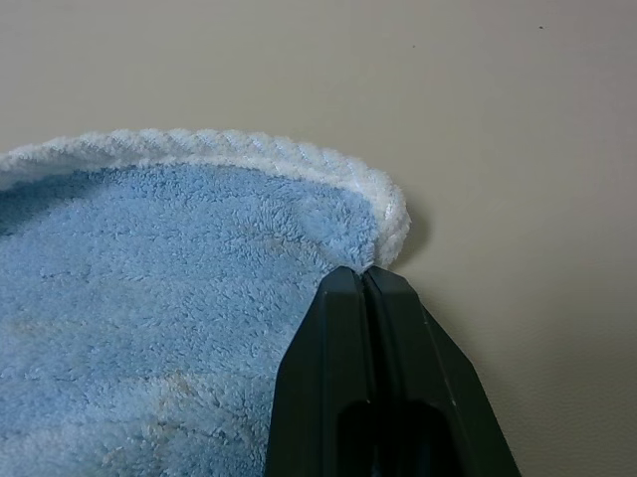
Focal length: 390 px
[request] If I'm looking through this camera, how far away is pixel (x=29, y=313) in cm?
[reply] It's 9.5 centimetres away.
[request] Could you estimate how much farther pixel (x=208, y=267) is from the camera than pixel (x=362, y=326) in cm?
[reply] My estimate is 3.1 centimetres.
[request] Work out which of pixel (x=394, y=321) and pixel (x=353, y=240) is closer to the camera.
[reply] Should be pixel (x=394, y=321).
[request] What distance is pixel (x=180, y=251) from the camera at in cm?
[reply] Roughly 10.4 centimetres.
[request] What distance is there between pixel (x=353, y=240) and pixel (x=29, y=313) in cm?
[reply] I get 8.1 centimetres.
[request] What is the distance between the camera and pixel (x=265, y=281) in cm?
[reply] Somewhere near 9.7 centimetres.
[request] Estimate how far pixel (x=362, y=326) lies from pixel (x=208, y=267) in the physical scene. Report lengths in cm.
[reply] Best guess: 4.8 centimetres.
